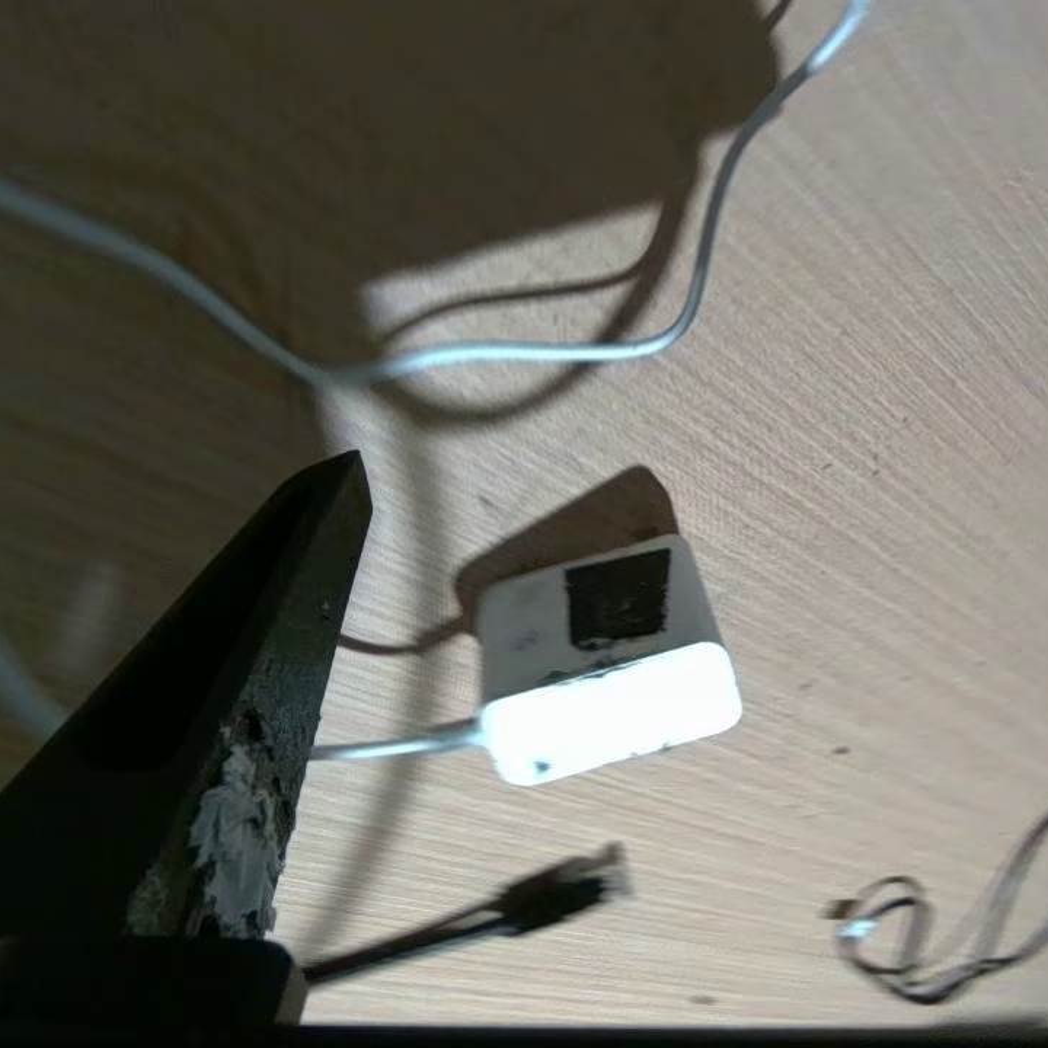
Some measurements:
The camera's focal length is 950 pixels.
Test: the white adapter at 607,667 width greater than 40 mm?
Yes.
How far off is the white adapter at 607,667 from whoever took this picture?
208 mm.
